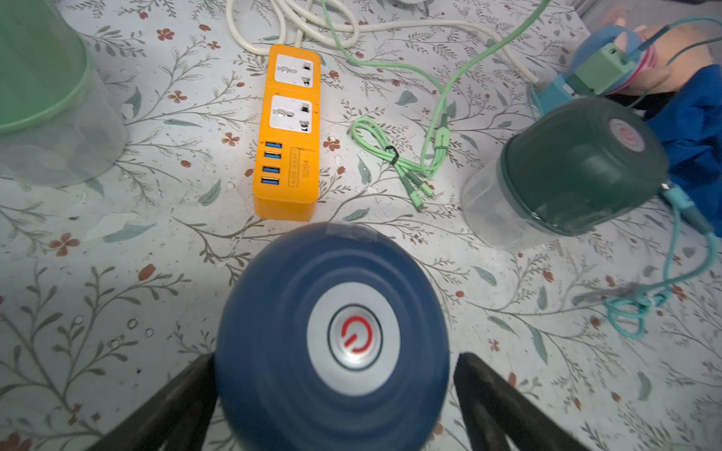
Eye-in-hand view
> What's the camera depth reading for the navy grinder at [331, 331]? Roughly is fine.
78 millimeters
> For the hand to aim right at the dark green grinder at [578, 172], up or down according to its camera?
Up
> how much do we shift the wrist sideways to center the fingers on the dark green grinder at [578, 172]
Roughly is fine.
155 millimeters to the right
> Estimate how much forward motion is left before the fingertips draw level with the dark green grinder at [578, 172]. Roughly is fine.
99 millimeters
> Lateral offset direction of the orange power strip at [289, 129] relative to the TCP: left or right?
Left
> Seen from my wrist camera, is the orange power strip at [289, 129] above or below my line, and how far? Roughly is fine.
60 millimeters up
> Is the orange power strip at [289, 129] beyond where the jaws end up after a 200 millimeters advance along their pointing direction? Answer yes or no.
No
